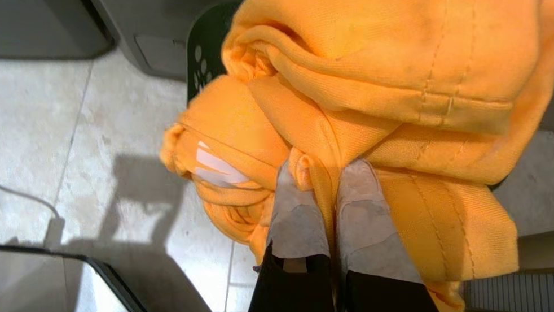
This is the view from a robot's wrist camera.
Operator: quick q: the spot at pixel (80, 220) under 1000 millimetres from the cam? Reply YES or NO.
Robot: YES.
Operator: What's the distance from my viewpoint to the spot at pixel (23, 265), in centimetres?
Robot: 40.9
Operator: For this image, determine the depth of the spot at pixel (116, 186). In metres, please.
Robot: 0.683
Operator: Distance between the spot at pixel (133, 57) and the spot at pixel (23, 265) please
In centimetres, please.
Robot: 42.6
